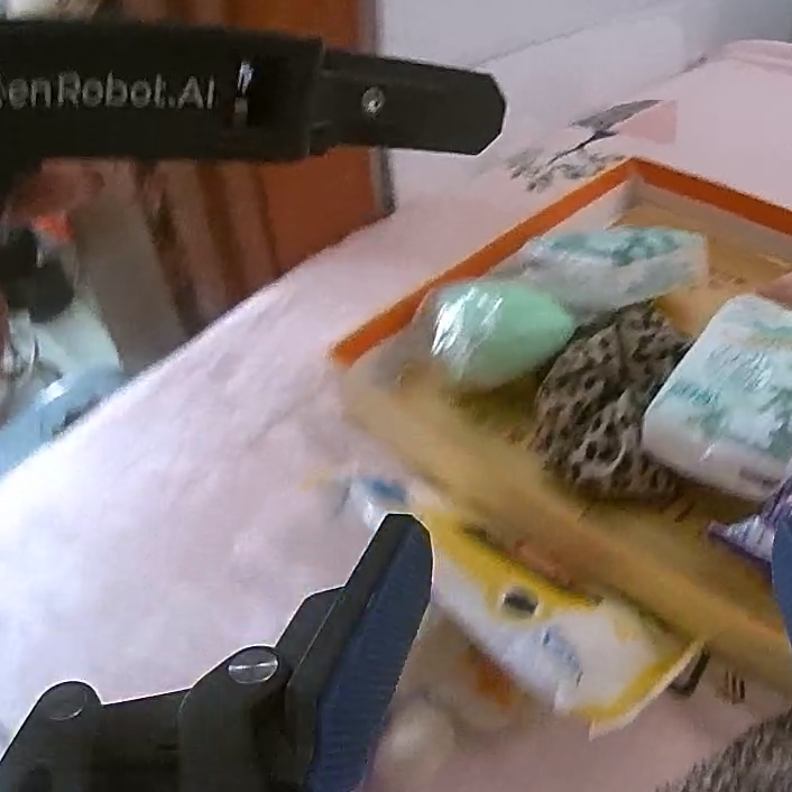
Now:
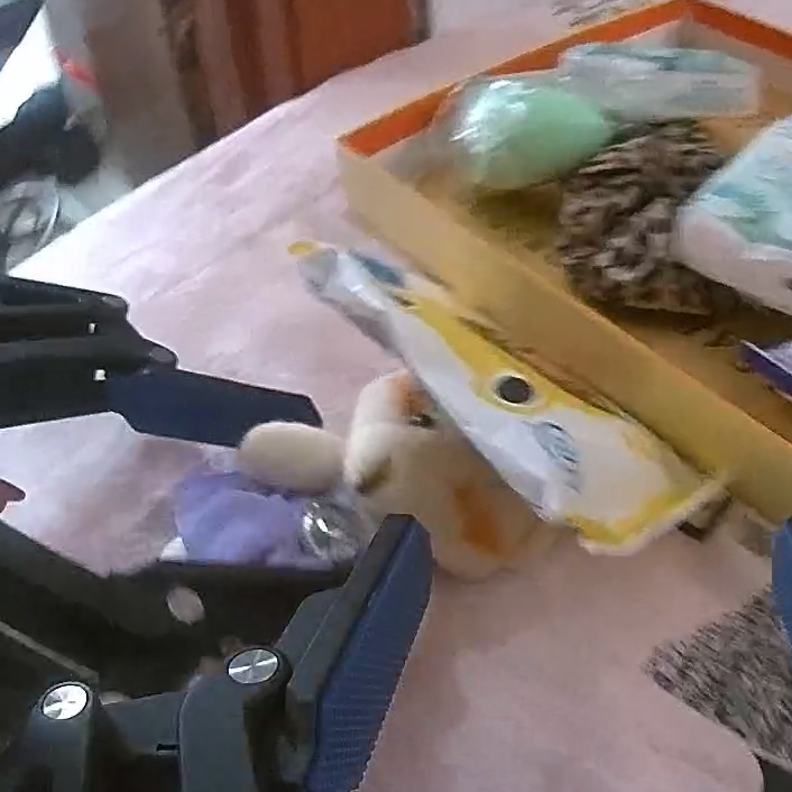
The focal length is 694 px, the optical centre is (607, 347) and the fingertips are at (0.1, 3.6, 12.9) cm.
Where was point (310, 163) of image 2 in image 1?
[300, 361]
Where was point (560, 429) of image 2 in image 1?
[560, 632]
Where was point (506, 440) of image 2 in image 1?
[517, 654]
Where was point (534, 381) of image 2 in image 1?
[534, 588]
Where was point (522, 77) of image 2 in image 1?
[490, 278]
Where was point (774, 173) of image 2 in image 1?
[727, 366]
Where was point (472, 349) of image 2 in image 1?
[481, 567]
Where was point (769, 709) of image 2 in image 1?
out of view
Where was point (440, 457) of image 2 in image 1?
[454, 641]
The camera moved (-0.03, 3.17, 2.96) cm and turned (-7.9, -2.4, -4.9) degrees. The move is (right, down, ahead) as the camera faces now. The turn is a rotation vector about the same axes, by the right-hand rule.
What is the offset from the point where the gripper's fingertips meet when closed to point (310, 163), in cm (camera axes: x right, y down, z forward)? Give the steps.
In image 1: (300, 361)
Lens distortion: too large to triangulate
Depth by eye ≈ 27.3 cm
Right of the camera ≈ -12.8 cm
Down from the camera ≈ -8.0 cm
Offset = (right, down, depth) − fingertips = (-12.8, -8.0, 27.3) − (0.1, 3.6, 12.9) = (-12.9, -11.6, 14.4) cm
Would the fingertips close on that exact spot? no
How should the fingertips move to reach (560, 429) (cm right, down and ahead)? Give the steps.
In image 1: (560, 632)
Lens distortion: too large to triangulate
Depth by eye ≈ 13.9 cm
Right of the camera = (x − centre x) × depth / focal length = (560 − 607) × 13.9 / 694 = -0.9 cm
Down from the camera = (y − centre y) × depth / focal length = (429 − 347) × 13.9 / 694 = 1.6 cm
Offset = (right, down, depth) − fingertips = (-0.9, 1.6, 13.9) − (0.1, 3.6, 12.9) = (-1.0, -2.0, 1.0) cm
Would the fingertips close on that exact spot? maybe
